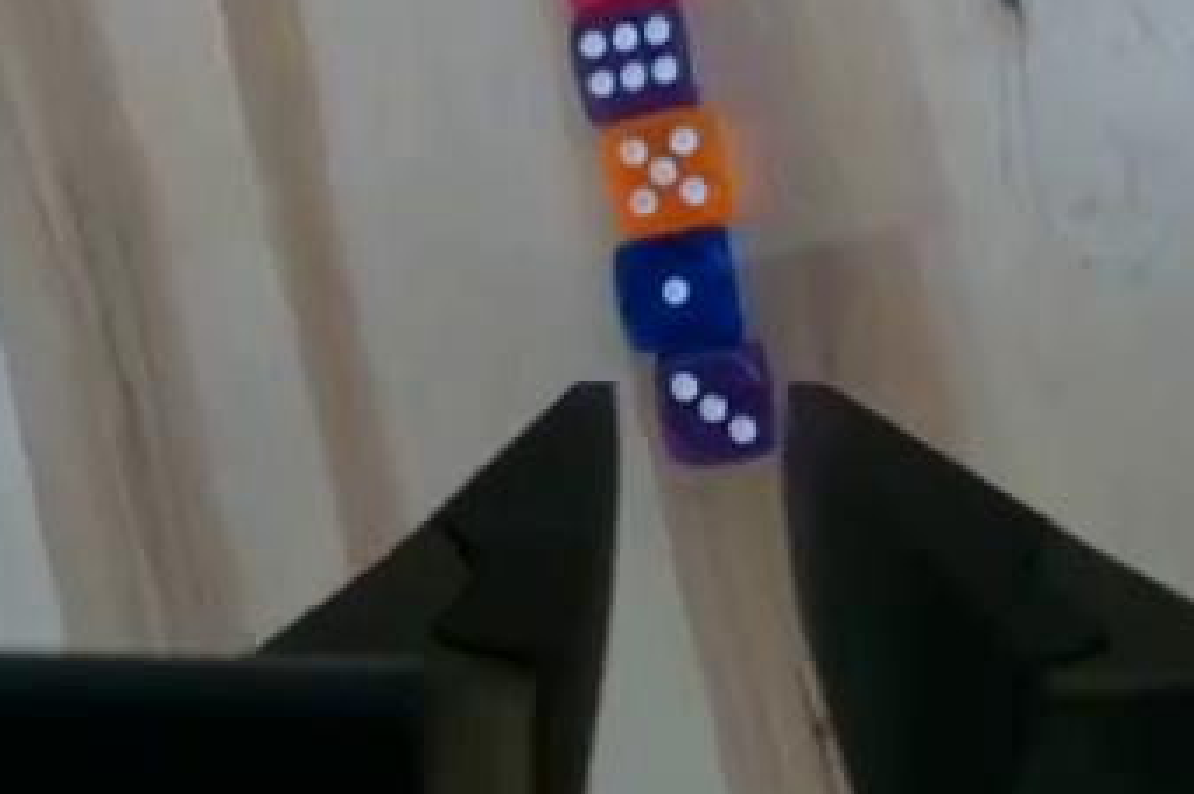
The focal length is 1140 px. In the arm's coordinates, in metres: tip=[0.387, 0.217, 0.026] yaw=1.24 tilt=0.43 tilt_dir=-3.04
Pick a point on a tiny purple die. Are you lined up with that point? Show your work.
Tiny purple die: pixel (719, 431)
Spot straight below the gripper: (725, 396)
Offset right in the picture ≈ -0.001 m
Offset up in the picture ≈ -0.003 m
Picture right, in the arm's axes = (cos(yaw), sin(yaw)) = (cos(1.24), sin(1.24)) = (0.325, 0.946)
Picture up, in the arm's axes = (-sin(yaw), cos(yaw)) = (-0.946, 0.325)
Move = offset right * picture right + offset up * picture up = -0.001 * (0.325, 0.946) + (-0.003) * (-0.946, 0.325) = (0.003, -0.002) m
Target = tip + move = (0.387, 0.217) + (0.003, -0.002) = (0.390, 0.215) m
Length of the move = sqrt(0.003^2 + (-0.002)^2) = 0.004 m
Lined up (within 0.02 m)? 0.004 < 0.02, so yes
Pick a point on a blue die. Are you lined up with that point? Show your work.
Blue die: pixel (674, 267)
Spot straight below the gripper: (725, 396)
Offset right in the picture ≈ -0.006 m
Offset up in the picture ≈ 0.015 m
Picture right, in the arm's axes = (cos(yaw), sin(yaw)) = (cos(1.24), sin(1.24)) = (0.325, 0.946)
Picture up, in the arm's axes = (-sin(yaw), cos(yaw)) = (-0.946, 0.325)
Move = offset right * picture right + offset up * picture up = -0.006 * (0.325, 0.946) + 0.015 * (-0.946, 0.325) = (-0.016, -0.001) m
Target = tip + move = (0.387, 0.217) + (-0.016, -0.001) = (0.371, 0.216) m
Length of the move = sqrt((-0.016)^2 + (-0.001)^2) = 0.016 m
Lined up (within 0.02 m)? 0.016 < 0.02, so yes
